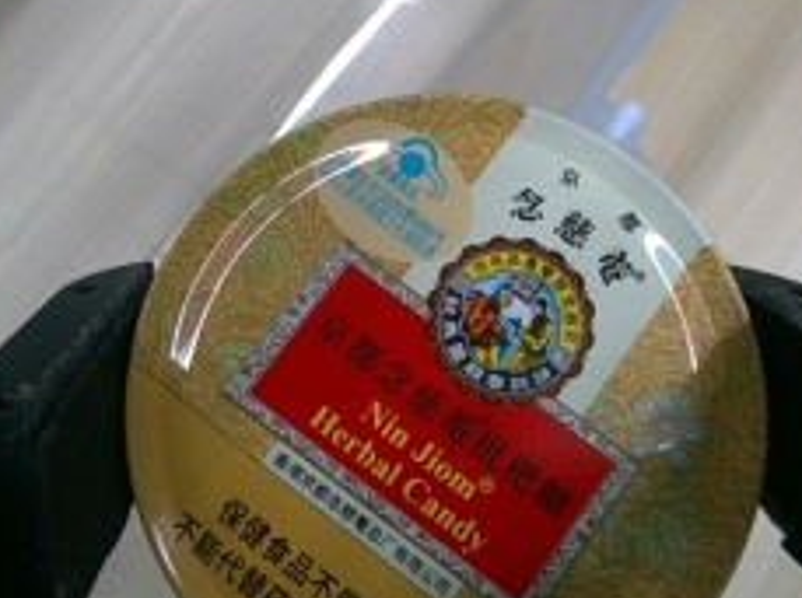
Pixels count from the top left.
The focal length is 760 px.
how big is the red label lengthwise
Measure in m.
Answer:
0.034 meters
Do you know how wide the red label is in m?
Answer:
0.014 meters
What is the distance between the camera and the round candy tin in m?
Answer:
0.079 meters
